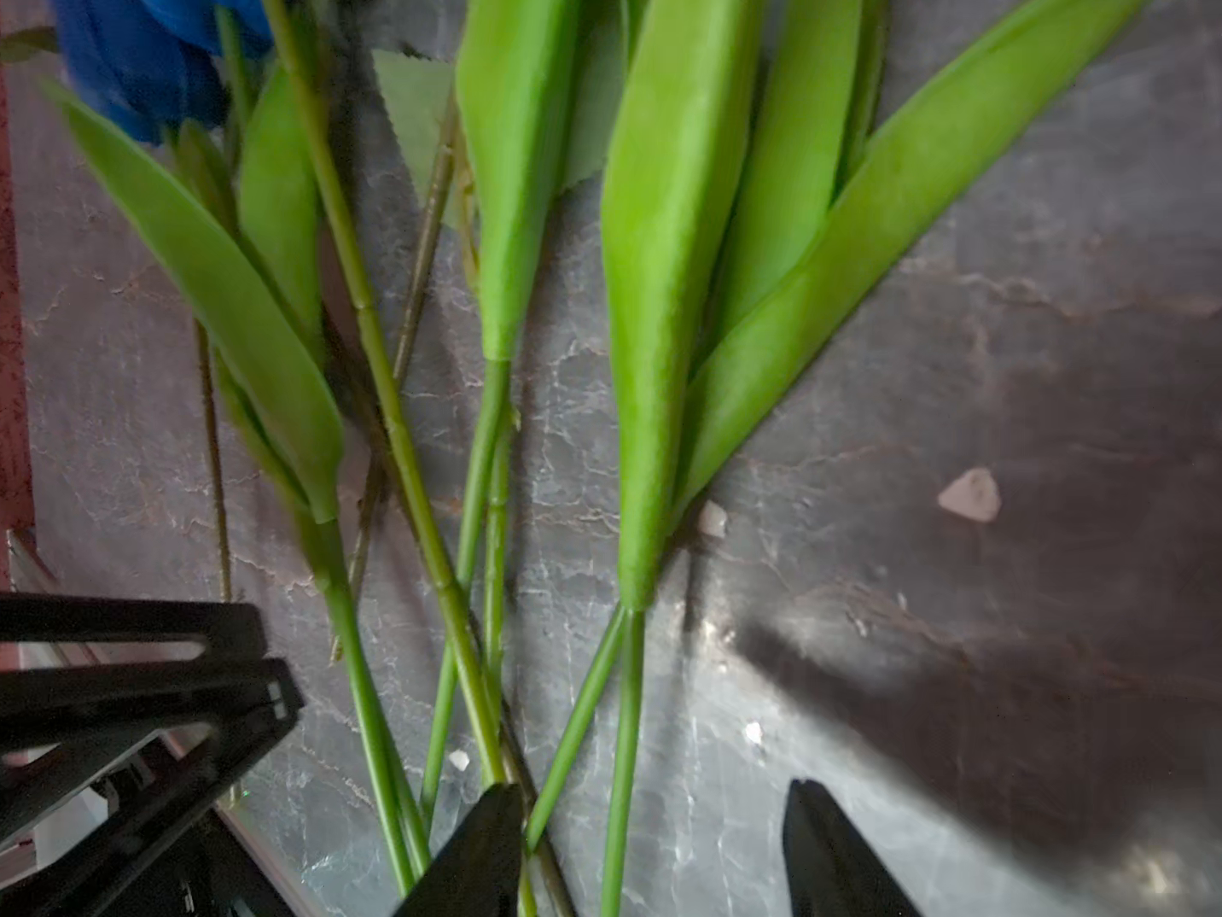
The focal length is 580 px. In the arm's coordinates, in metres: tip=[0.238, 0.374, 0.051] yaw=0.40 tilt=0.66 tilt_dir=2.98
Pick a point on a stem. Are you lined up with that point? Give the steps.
Stem: at (636, 616)
Going straight down, the gripper lands at: (741, 722)
Offset right in the image ≈ -0.017 m
Offset up in the image ≈ 0.024 m
Image right, in the arm's axes = (cos(yaw), sin(yaw)) = (cos(0.40), sin(0.40)) = (0.921, 0.389)
Image up, in the arm's axes = (-sin(yaw), cos(yaw)) = (-0.389, 0.921)
Move = offset right * image right + offset up * image up = -0.017 * (0.921, 0.389) + 0.024 * (-0.389, 0.921) = (-0.025, 0.015) m
Goal = tip + move = (0.238, 0.374) + (-0.025, 0.015) = (0.213, 0.389) m
Distance to move = sqrt((-0.025)^2 + 0.015^2) = 0.029 m
Lined up (within 0.02 m)? 0.029 >= 0.02, so no
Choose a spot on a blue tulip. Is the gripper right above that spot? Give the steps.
Blue tulip: at (147, 78)
Going straight down, the gripper lands at: (741, 722)
Offset right in the image ≈ -0.154 m
Offset up in the image ≈ 0.143 m
Image right, in the arm's axes = (cos(yaw), sin(yaw)) = (cos(0.40), sin(0.40)) = (0.921, 0.389)
Image up, in the arm's axes = (-sin(yaw), cos(yaw)) = (-0.389, 0.921)
Move = offset right * image right + offset up * image up = -0.154 * (0.921, 0.389) + 0.143 * (-0.389, 0.921) = (-0.197, 0.072) m
Goal = tip + move = (0.238, 0.374) + (-0.197, 0.072) = (0.041, 0.446) m
Distance to move = sqrt((-0.197)^2 + 0.072^2) = 0.210 m
Lined up (within 0.02 m)? 0.210 >= 0.02, so no
